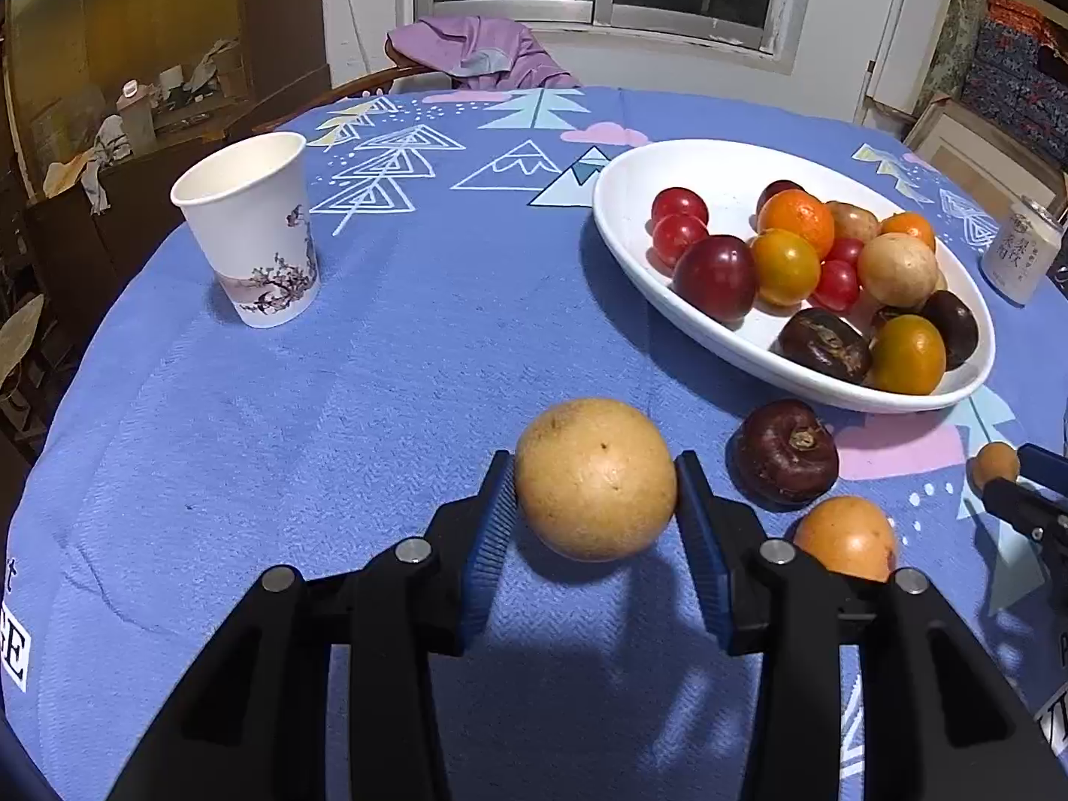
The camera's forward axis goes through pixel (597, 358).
Write the position of the paper cup relative to the camera as x, y, z, in m, using the axes x right, y down, z forward.
[-0.146, -0.062, 0.145]
